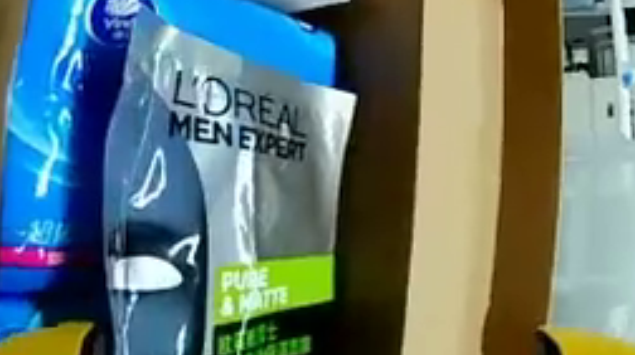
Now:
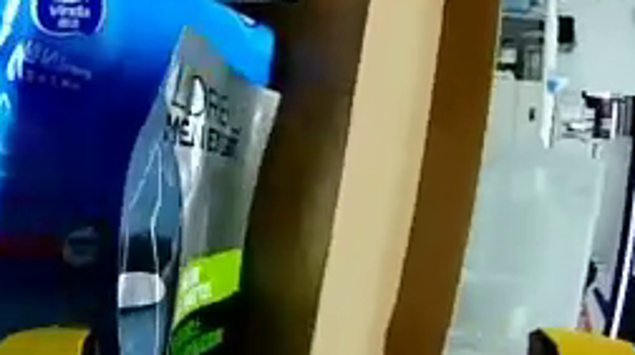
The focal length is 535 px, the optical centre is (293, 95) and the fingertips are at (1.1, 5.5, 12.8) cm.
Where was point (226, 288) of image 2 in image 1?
[311, 295]
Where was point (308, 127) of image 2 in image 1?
[379, 127]
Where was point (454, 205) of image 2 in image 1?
[539, 199]
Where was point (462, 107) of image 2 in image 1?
[535, 97]
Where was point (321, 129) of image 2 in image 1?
[391, 128]
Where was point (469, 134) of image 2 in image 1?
[546, 126]
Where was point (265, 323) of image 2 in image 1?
[359, 332]
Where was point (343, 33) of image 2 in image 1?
[402, 30]
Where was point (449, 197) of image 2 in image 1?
[533, 191]
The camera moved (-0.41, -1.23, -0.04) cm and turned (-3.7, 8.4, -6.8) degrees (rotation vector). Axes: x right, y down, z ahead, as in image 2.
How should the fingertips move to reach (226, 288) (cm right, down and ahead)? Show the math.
In image 1: (311, 295)
Lens distortion: small
Corrected for the turn = (311, 295) rotated by (3.7, -8.4, 6.8) degrees = (211, 254)
Parallax in y = 254 - 288 = -34 px
Pixels from centre = 254 - 95 = 159 px
Depth = (focal length · move down - pixels from centre · move ahead) / parallax = (535 · (-1.23) - 159 · (-0.04)) / (-34) = (-658.05 - (-6.36)) / (-34) = -651.69 / (-34) = 19.2 cm
Right of the camera ≈ -2.6 cm
Down from the camera ≈ 7.3 cm
Offset = (right, down, depth) - fingertips = (-2.6, 7.3, 19.2) - (1.1, 5.5, 12.8) = (-3.7, 1.8, 6.4) cm
Between the fingers? no
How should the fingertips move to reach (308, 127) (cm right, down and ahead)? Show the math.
In image 1: (379, 127)
Lens distortion: small
Corrected for the turn = (379, 127) rotated by (3.7, -8.4, 6.8) degrees = (298, 97)
Parallax in y = 97 - 127 = -30 px
Pixels from centre = 97 - 95 = 2 px
Depth = (focal length · move down - pixels from centre · move ahead) / parallax = (535 · (-1.23) - 2 · (-0.04)) / (-30) = (-658.05 - (-0.08)) / (-30) = -657.97 / (-30) = 21.9 cm
Right of the camera = (x - centre x) · depth / focal length = (308 - 293) · 21.9 / 535 = 0.6 cm
Down from the camera = (y - centre y) · depth / focal length = (127 - 95) · 21.9 / 535 = 1.3 cm
Offset = (right, down, depth) - fingertips = (0.6, 1.3, 21.9) - (1.1, 5.5, 12.8) = (-0.5, -4.2, 9.1) cm
Between the fingers? no
